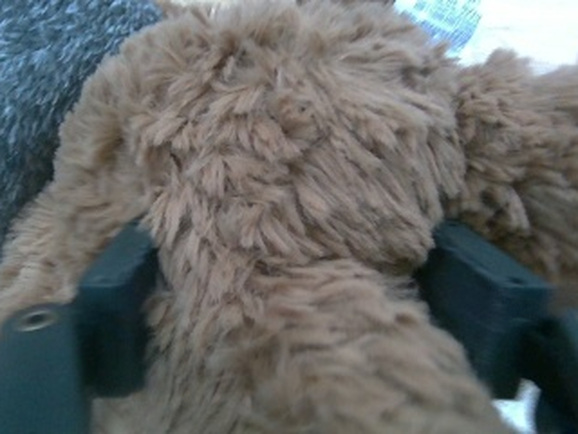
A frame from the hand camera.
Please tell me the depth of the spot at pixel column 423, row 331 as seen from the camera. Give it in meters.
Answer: 0.069m.
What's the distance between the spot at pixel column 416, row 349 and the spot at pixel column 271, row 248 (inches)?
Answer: 1.2in.
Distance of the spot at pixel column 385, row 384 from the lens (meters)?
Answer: 0.063m.
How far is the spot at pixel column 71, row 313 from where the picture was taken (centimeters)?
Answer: 6.2cm.
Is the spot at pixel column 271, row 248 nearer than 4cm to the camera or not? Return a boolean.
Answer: False
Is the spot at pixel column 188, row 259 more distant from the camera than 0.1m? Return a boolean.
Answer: False
